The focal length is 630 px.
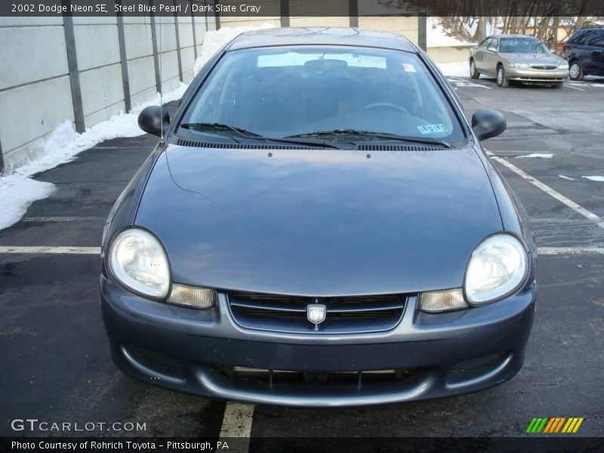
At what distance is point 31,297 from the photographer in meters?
3.88

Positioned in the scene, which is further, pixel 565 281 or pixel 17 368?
pixel 565 281

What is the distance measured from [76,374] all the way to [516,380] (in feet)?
6.78

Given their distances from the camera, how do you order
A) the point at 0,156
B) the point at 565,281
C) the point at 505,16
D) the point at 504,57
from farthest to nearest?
the point at 505,16 → the point at 504,57 → the point at 0,156 → the point at 565,281

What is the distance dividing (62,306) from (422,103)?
2.42 meters

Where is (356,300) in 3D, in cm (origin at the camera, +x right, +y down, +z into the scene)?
(20, 27, 226)

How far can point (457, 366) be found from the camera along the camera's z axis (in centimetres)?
232

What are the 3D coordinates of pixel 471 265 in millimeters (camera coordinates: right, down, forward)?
(634, 145, 2367)

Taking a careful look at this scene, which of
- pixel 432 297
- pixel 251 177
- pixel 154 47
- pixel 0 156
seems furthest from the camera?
pixel 154 47

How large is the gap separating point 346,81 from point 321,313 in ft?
6.31

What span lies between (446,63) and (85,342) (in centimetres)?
2737

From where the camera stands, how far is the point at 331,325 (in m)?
2.24

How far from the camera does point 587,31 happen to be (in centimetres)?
2023

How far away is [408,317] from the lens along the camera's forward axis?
2.24 m

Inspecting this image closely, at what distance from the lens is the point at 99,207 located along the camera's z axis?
581 centimetres

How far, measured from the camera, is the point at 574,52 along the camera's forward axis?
20422 millimetres

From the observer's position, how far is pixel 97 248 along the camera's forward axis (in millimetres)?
4707

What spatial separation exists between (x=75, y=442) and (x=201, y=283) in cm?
86

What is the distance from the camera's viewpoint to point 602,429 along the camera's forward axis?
2.59 m

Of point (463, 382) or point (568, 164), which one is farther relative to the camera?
point (568, 164)

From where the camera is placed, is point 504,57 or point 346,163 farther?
point 504,57

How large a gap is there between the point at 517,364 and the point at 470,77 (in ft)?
70.0

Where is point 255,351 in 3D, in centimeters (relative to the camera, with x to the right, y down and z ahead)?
(-16, 44, 222)
